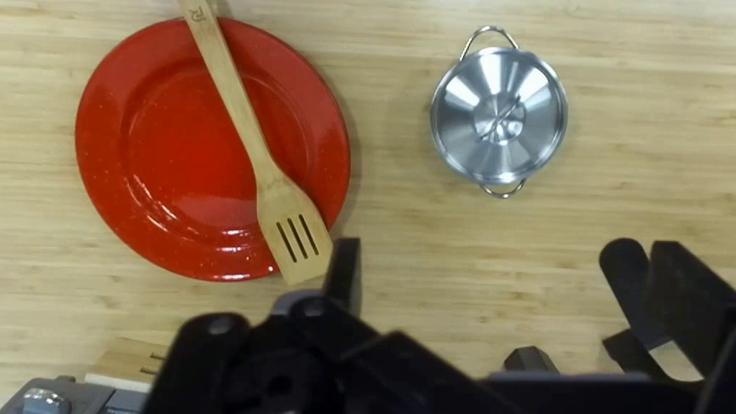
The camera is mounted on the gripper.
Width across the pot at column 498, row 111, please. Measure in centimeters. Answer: The real-world width of the pot at column 498, row 111 is close to 12.1 centimeters.
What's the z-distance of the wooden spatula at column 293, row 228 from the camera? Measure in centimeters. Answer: The wooden spatula at column 293, row 228 appears at a camera distance of 52.0 centimeters.
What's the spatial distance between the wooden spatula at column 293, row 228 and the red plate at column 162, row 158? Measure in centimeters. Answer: The red plate at column 162, row 158 lies at a distance from the wooden spatula at column 293, row 228 of about 14.7 centimeters.
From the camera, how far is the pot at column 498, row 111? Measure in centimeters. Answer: Relative to the camera, the pot at column 498, row 111 sits at a depth of 46.7 centimeters.
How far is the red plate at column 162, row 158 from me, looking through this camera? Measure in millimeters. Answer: The camera sees the red plate at column 162, row 158 at a depth of 521 millimeters.
